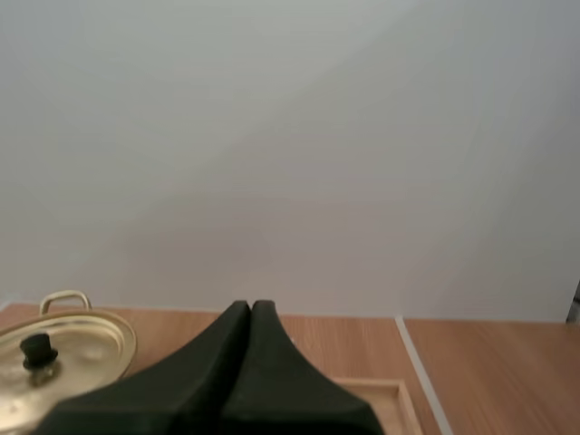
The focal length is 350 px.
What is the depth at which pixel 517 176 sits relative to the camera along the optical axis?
1.531 ft

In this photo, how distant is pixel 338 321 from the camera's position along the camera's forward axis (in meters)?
0.55

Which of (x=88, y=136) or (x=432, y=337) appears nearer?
(x=88, y=136)

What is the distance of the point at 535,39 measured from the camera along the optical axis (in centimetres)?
42.4

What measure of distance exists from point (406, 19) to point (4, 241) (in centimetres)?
63.1

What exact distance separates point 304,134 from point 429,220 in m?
0.21

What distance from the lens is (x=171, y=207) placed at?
490 millimetres

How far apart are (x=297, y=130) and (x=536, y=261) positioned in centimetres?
38.5

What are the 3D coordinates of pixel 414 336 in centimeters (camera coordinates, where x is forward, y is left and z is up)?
(60.4, -21.1, -20.0)

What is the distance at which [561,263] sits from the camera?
0.50 meters

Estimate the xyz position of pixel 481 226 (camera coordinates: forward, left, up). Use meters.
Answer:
(0.484, -0.263, -0.007)

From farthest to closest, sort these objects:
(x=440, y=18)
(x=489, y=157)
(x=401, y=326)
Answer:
(x=401, y=326), (x=489, y=157), (x=440, y=18)

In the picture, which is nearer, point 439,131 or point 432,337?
point 439,131

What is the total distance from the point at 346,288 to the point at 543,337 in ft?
1.20

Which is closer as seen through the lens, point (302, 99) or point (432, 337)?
point (302, 99)

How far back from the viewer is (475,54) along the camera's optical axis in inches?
16.93

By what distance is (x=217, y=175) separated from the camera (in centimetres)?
47.7

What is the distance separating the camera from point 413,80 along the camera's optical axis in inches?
17.31

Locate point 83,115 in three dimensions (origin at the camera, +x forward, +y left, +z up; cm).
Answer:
(45.9, 27.5, 13.9)

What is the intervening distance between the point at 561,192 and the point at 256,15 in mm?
461

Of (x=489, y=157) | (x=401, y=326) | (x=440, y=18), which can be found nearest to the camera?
(x=440, y=18)

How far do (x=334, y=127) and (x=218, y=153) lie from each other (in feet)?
0.52

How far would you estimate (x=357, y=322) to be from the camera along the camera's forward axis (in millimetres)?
558
